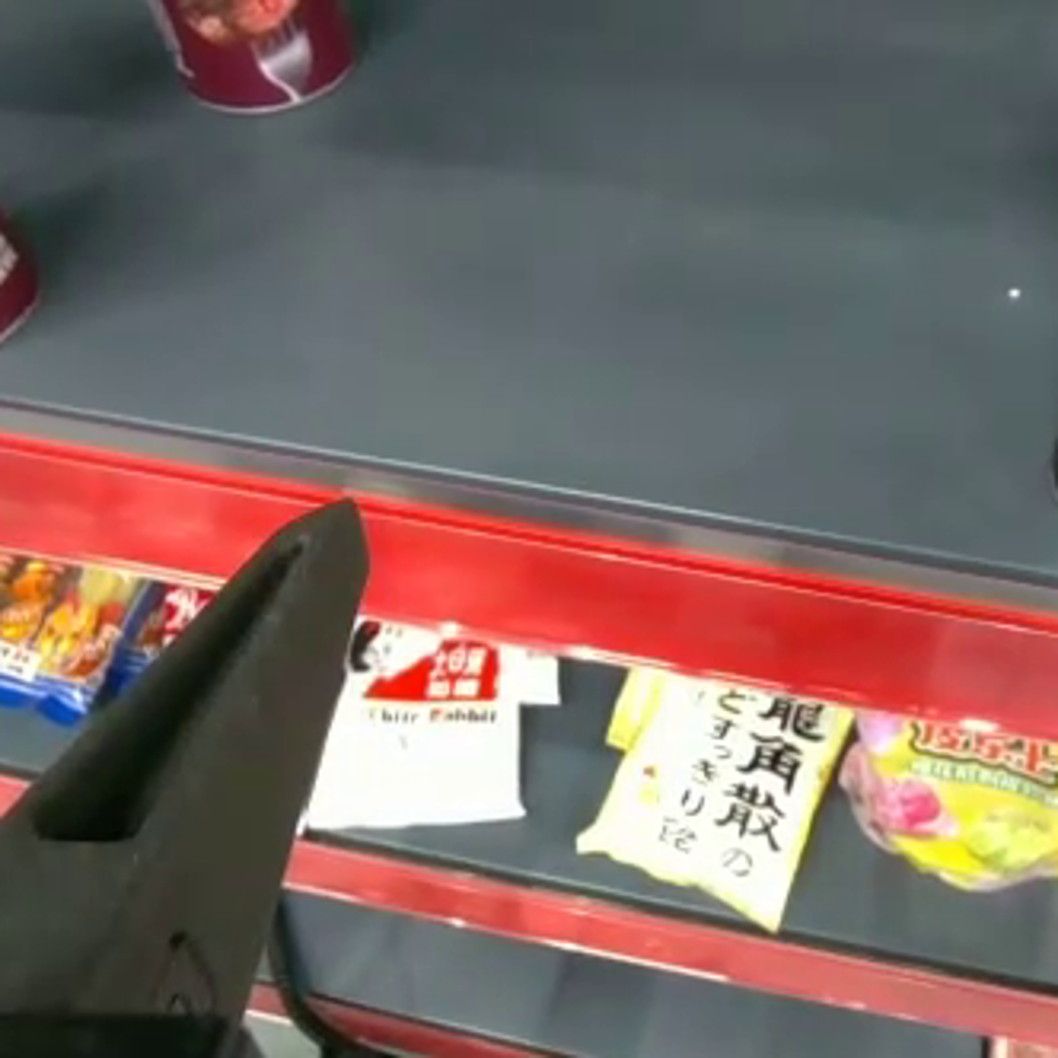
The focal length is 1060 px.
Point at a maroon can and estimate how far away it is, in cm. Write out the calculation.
Pixel: (262, 49)
Edges: (176, 55), (352, 55)
Apparent span = 352 - 176 = 176 px
Physical span ≈ 6.0 cm
Distance = focal length · physical span / apparent span = 1060 · 6.0 / 176 = 36.1 cm
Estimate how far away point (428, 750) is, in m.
0.671
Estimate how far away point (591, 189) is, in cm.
35.9
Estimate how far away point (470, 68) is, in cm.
40.6
